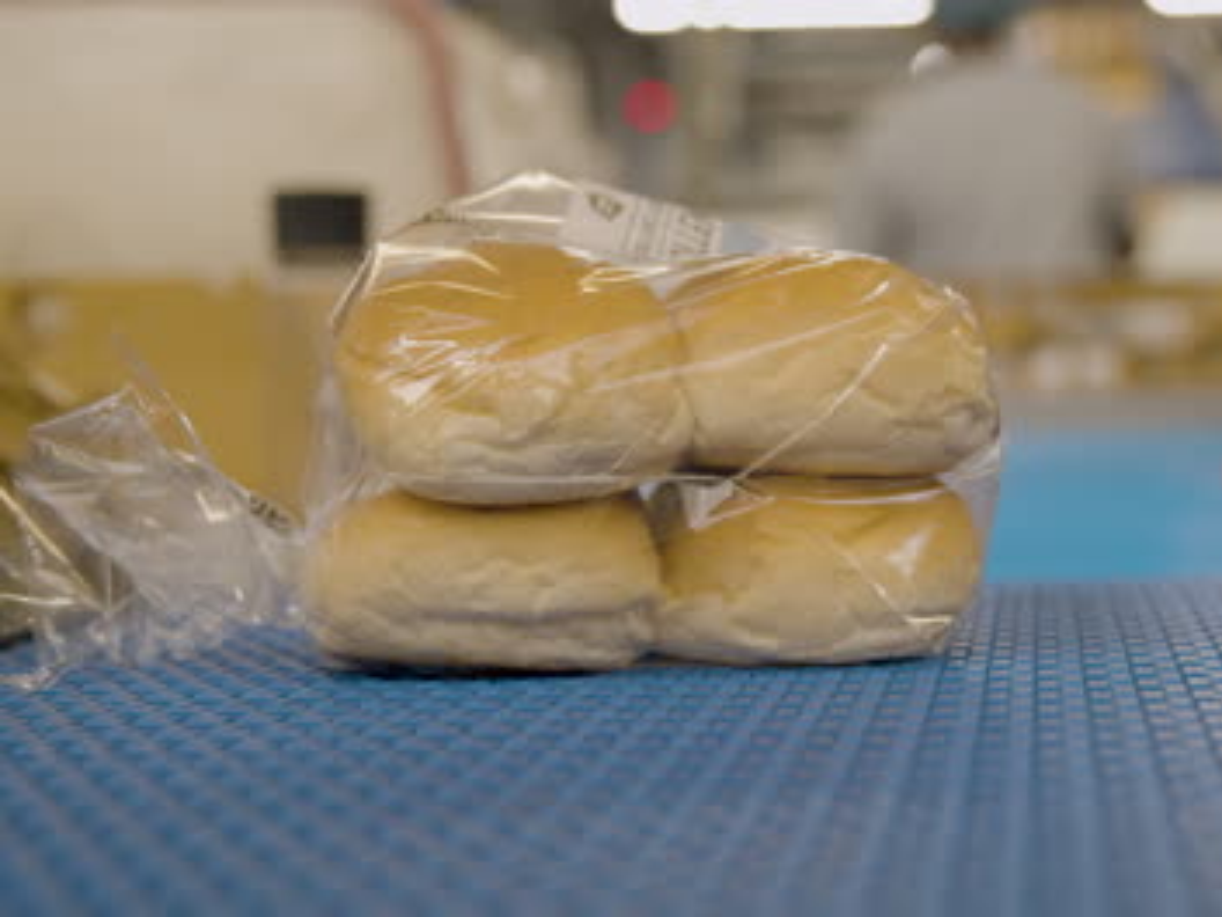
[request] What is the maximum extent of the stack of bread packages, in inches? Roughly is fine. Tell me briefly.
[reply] Around 8 inches, longest side.
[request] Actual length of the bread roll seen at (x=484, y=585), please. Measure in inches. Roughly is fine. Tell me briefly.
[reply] About 4 inches.
